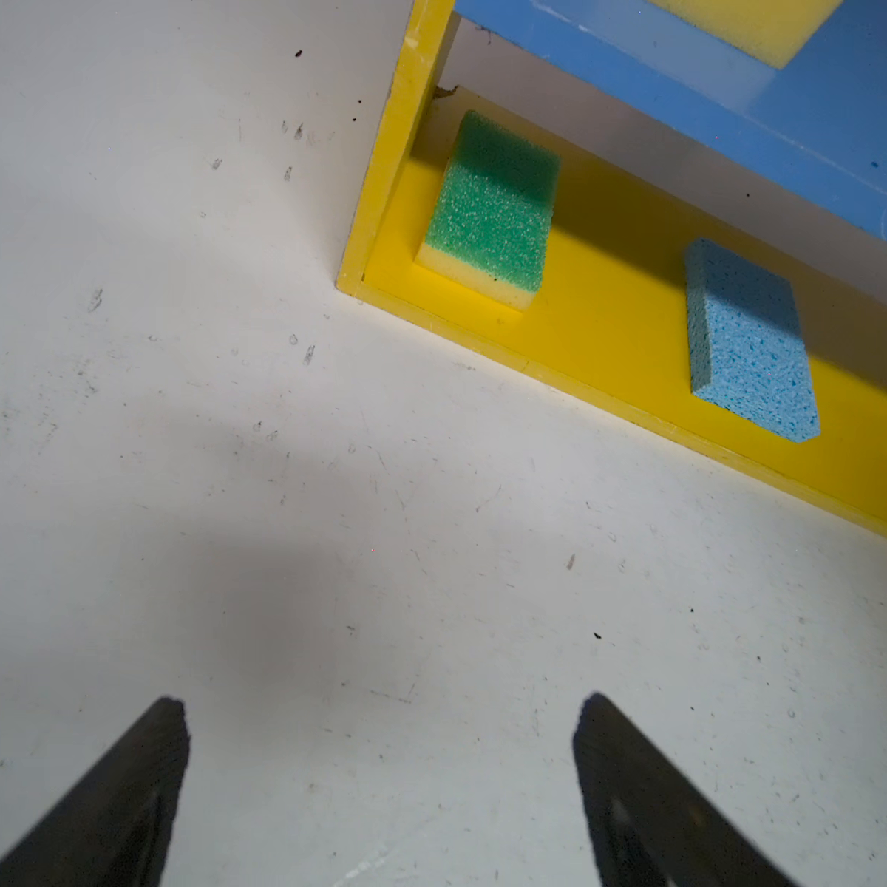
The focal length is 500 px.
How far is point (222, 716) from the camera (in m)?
0.177
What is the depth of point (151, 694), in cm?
17.4
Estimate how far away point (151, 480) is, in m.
0.203
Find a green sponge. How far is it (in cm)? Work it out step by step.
Position in the image: (492, 208)
Endpoints: (440, 191), (550, 227)
Apparent size = sqrt((550 - 440)**2 + (227 - 191)**2) = 116 px
Physical size ~ 6.7 cm
Distance from the camera = focal length * physical size / apparent size = 500 * 6.7 / 116 = 28.9 cm
